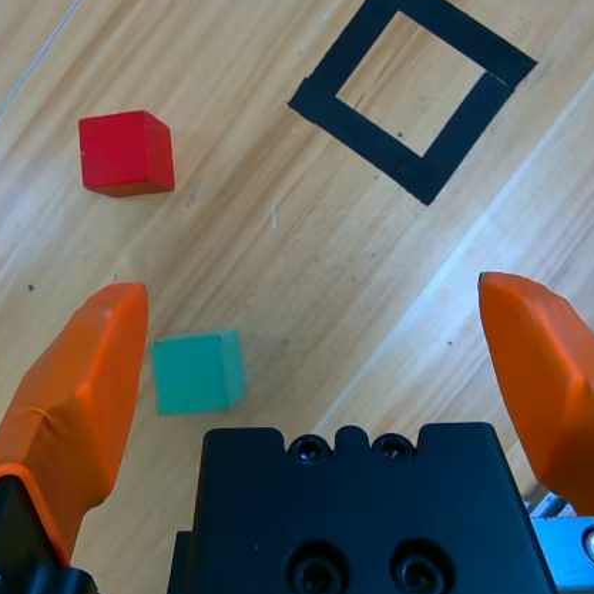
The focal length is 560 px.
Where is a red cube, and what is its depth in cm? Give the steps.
Location: (127, 147)
Edge pixels: (82, 157), (171, 150)
Size in pixels = √((171 − 82)² + (157 − 150)²) = 89 px
Actual size ≈ 5.2 cm
Distance from the camera = focal length × actual size ÷ size in pixels = 560 × 5.2 ÷ 89 = 32.7 cm
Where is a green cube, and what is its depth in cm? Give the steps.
Location: (200, 376)
Edge pixels: (153, 378), (243, 368)
Size in pixels = √((243 − 153)² + (378 − 368)²) = 91 px
Actual size ≈ 5.0 cm
Distance from the camera = focal length × actual size ÷ size in pixels = 560 × 5.0 ÷ 91 = 30.8 cm
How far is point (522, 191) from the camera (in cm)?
31.4
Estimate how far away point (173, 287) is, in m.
0.34
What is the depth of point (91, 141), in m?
0.31
